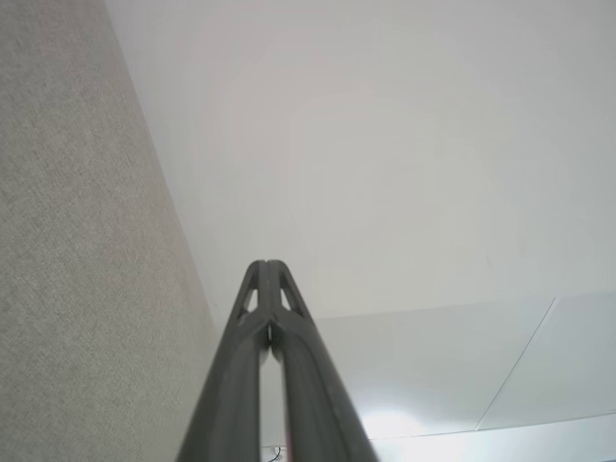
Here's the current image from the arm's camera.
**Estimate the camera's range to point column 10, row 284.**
14.3 cm

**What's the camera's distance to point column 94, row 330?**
20.8 cm

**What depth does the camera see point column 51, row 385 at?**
16.7 cm

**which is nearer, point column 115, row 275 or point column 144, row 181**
point column 115, row 275

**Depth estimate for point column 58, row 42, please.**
19.7 cm

